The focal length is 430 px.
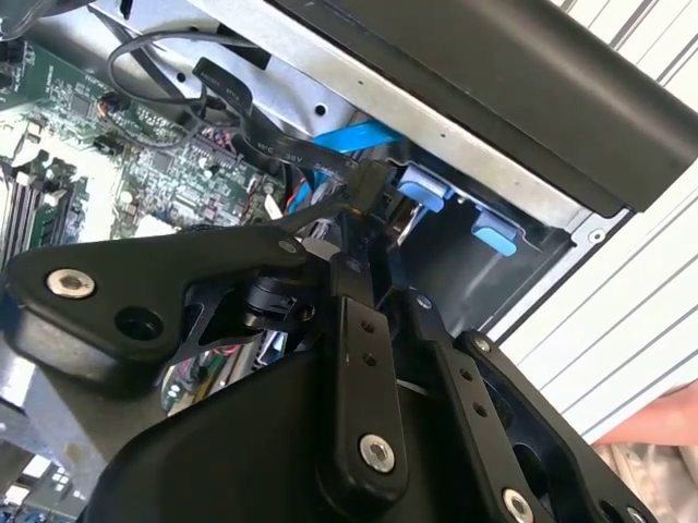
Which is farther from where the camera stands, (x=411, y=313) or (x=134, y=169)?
(x=134, y=169)

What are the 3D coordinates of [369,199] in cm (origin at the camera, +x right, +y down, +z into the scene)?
(0.6, -1.6, 11.8)

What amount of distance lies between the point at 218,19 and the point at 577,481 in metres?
0.139

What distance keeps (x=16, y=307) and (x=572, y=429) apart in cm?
11.0

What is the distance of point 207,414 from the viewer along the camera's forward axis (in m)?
0.067

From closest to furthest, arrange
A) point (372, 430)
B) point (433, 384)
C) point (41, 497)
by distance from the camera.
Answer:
1. point (372, 430)
2. point (433, 384)
3. point (41, 497)

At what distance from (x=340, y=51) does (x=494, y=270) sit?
0.377 feet

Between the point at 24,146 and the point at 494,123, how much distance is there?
1.066 ft

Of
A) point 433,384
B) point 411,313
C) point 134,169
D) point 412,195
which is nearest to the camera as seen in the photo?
point 433,384

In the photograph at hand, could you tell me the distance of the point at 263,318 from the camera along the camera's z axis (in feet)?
0.350

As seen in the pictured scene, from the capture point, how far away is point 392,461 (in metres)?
0.066

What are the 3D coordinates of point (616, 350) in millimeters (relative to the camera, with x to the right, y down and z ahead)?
(226, 76, 360)

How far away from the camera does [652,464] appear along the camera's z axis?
1.833 ft

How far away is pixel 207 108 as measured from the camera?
0.278m

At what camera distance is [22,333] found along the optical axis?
0.208ft

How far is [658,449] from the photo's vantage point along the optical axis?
556 mm

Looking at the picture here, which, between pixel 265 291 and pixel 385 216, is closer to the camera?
pixel 265 291

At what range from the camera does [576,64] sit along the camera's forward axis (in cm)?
11.9

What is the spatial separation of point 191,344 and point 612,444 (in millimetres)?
665

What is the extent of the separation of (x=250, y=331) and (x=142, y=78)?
24.9 cm

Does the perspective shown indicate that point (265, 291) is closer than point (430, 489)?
No

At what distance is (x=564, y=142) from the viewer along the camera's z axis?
0.125 m

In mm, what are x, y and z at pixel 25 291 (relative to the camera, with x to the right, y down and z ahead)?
(-48, 5, 64)
